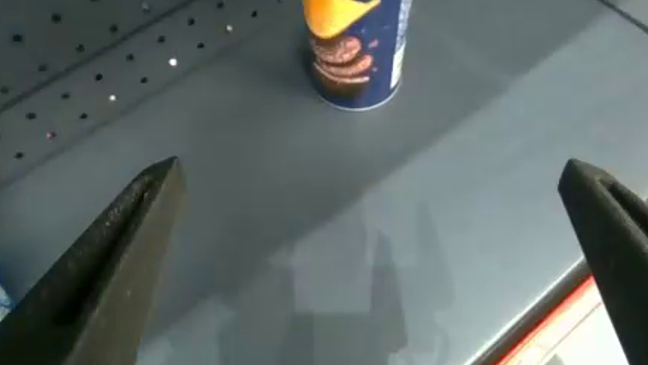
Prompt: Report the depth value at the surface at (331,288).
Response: About 28.0 centimetres from the camera.

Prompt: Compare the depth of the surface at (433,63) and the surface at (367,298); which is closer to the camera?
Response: The surface at (367,298) is in front.

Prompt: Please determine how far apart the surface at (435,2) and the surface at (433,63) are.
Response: Looks like 5.9 centimetres.

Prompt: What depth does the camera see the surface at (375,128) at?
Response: Maybe 33.0 centimetres.

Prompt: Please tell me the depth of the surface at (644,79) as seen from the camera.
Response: The surface at (644,79) sits about 34.2 centimetres away.

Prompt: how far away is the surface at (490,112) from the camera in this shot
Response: I'd say 33.3 centimetres.

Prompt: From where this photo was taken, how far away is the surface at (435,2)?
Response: The camera is 38.0 centimetres from the surface at (435,2).

